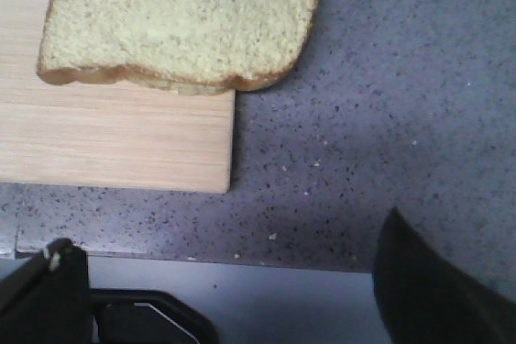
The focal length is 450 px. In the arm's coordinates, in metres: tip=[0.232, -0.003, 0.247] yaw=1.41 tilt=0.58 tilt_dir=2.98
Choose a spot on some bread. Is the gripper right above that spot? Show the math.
Bread: pixel (178, 9)
Spot straight below the gripper: (232, 257)
Gap right in the image ≈ -0.024 m
Gap up in the image ≈ 0.130 m
Image right, in the arm's axes = (cos(yaw), sin(yaw)) = (cos(1.41), sin(1.41)) = (0.160, 0.987)
Image up, in the arm's axes = (-sin(yaw), cos(yaw)) = (-0.987, 0.160)
Move = gap right × image right + gap up × image up = -0.024 × (0.160, 0.987) + 0.130 × (-0.987, 0.160) = (-0.132, -0.003) m
New position = tip + move = (0.232, -0.003) + (-0.132, -0.003) = (0.100, -0.006) m
Length of the move = √((-0.132)² + (-0.003)²) = 0.132 m
Lined up (within 0.02 m)? 0.132 ≥ 0.02, so no
